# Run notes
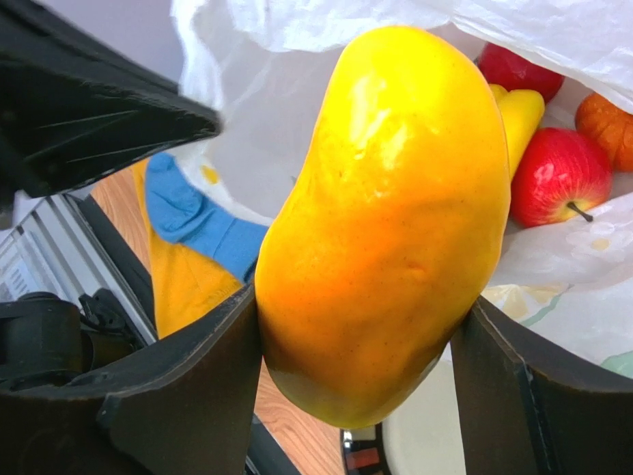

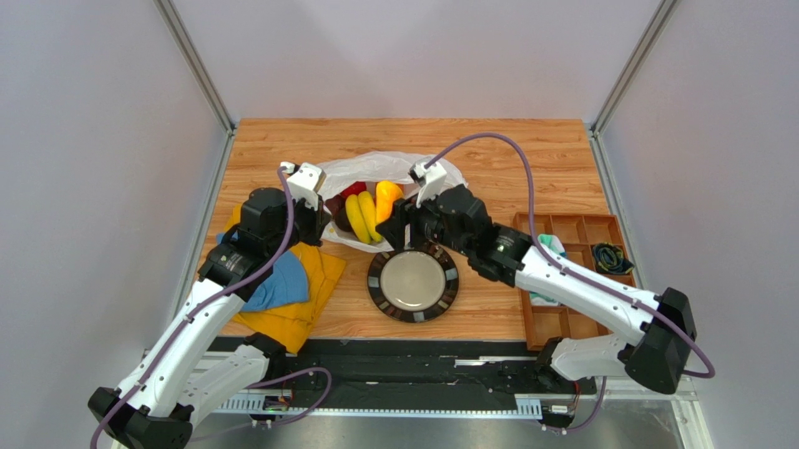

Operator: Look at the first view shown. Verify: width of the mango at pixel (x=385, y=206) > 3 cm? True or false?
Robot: true
